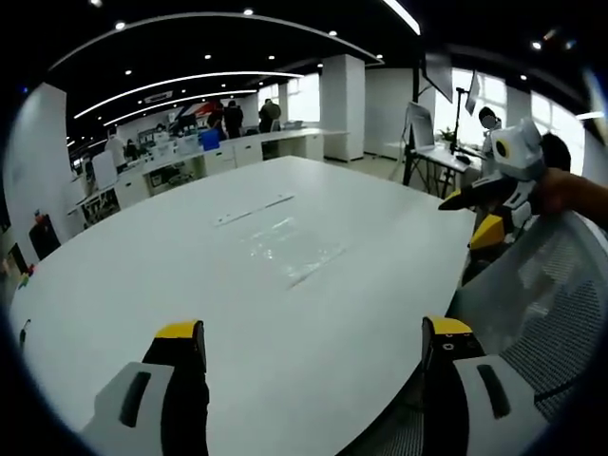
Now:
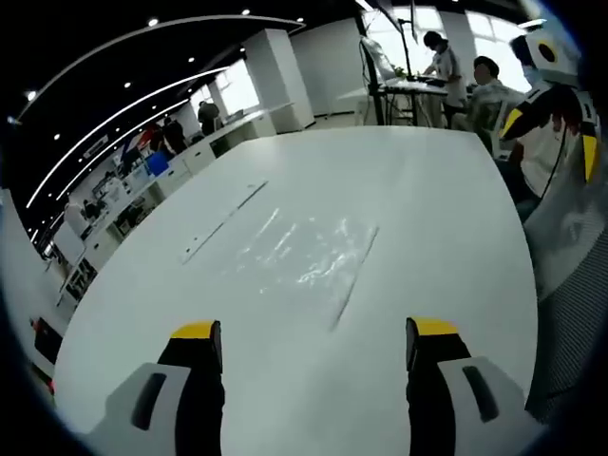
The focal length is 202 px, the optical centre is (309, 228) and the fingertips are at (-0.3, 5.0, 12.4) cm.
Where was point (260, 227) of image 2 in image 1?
[274, 224]
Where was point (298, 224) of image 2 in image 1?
[300, 232]
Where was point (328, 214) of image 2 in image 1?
[322, 232]
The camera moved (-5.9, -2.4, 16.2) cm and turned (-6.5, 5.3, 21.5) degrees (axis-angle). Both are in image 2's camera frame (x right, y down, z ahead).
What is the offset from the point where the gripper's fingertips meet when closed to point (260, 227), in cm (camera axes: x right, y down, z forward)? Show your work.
In image 1: (274, 224)
Lens distortion: small
Without the rotation = (274, 224) rotated by (6.5, -5.3, -21.5) degrees = (251, 218)
Shift in x = 251 - 260 = -9 px, too small to triangulate
Depth: about 37.2 cm
Right of the camera: about -9.2 cm
Down from the camera: about -0.2 cm
Offset = (right, down, depth) - fingertips = (-9.2, -0.2, 37.2) - (-0.3, 5.0, 12.4) = (-8.9, -5.2, 24.8) cm
Would closing now pinch that exact spot? no
